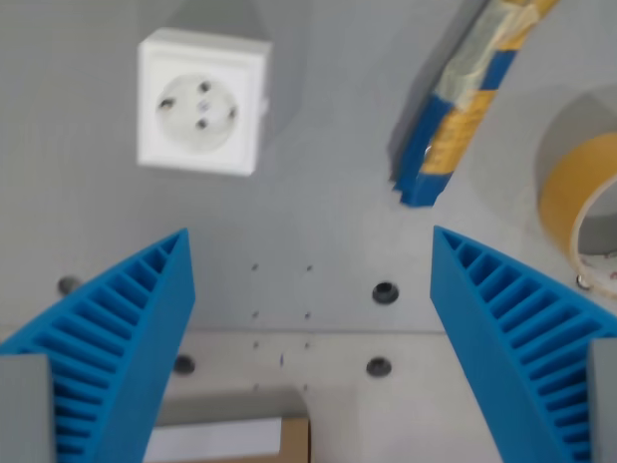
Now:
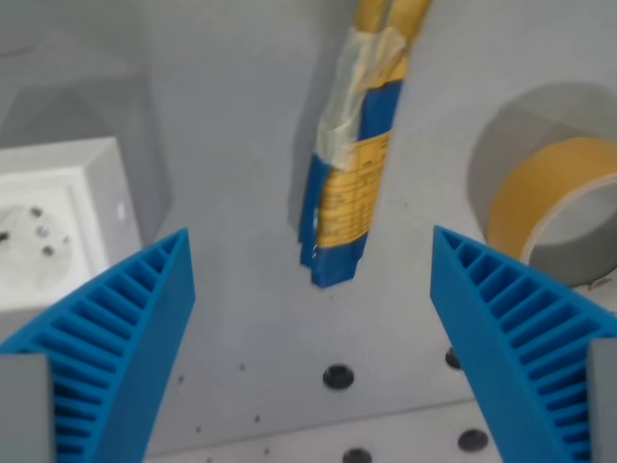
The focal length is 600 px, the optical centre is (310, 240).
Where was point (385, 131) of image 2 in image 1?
[494, 89]
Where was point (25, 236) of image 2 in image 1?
[188, 107]
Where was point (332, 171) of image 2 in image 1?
[453, 109]
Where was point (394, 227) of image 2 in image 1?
[469, 173]
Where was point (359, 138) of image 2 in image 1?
[480, 88]
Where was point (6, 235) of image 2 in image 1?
[173, 102]
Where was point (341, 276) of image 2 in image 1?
[426, 202]
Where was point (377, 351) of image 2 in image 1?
[423, 277]
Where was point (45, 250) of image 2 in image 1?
[199, 123]
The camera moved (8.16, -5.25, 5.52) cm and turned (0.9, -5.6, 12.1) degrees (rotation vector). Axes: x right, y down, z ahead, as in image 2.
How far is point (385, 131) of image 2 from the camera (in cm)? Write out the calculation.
Same point in image 1: (494, 89)
Lens distortion: small
With the camera's turn undone = (494, 89) rotated by (-0.9, 5.6, -12.1) degrees = (523, 52)
Disparity in x = 523 - 385 = 138 px
Pixels from centre = 523 - 310 = 213 px
Depth = (focal length * move right - pixels from centre * move ahead) / disparity = (600 * 8.16 - 213 * 5.52) / 138 = (4896 - 1175.76) / 138 = 3720.24 / 138 = 27.0 cm
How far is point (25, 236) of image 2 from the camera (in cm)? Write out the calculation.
Same point in image 1: (188, 107)
Lens distortion: small
With the camera's turn undone = (188, 107) rotated by (-0.9, 5.6, -12.1) degrees = (224, 141)
Disparity in x = 224 - 25 = 199 px
Pixels from centre = 224 - 310 = -86 px
Depth = (focal length * move right - pixels from centre * move ahead) / disparity = (600 * 8.16 - (-86) * 5.52) / 199 = (4896 - (-474.72)) / 199 = 5370.72 / 199 = 27.0 cm
